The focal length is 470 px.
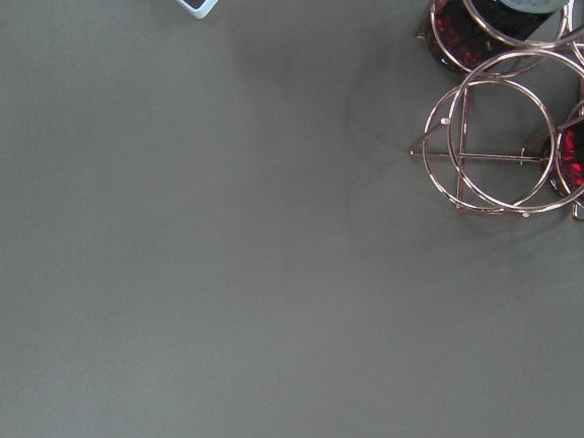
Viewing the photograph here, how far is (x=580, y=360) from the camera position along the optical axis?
0.360 meters

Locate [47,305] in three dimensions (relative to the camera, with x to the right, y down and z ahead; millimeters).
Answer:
(-199, 71, 386)

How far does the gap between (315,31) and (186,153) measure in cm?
14.2

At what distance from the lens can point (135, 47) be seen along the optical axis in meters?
0.386

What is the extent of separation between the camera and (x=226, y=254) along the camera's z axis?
1.240ft

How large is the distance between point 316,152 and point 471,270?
6.02 inches

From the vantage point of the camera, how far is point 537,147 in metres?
0.364

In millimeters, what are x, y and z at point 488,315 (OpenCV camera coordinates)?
(153, 76, 364)

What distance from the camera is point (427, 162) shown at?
36.7 cm

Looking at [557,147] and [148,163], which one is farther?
[148,163]

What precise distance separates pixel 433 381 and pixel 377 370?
44 millimetres

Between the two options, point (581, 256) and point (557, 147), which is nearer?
point (557, 147)

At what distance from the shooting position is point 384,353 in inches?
14.52

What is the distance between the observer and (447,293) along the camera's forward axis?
0.367m

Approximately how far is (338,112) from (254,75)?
7.3 centimetres

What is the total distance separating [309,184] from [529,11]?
0.610 feet

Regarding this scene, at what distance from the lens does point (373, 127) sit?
373mm

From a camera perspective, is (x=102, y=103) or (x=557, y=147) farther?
(x=102, y=103)

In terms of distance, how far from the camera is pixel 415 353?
36.7cm

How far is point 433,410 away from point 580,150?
220 mm

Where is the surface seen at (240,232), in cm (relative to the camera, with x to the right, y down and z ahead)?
(-4.1, 1.1, 37.8)
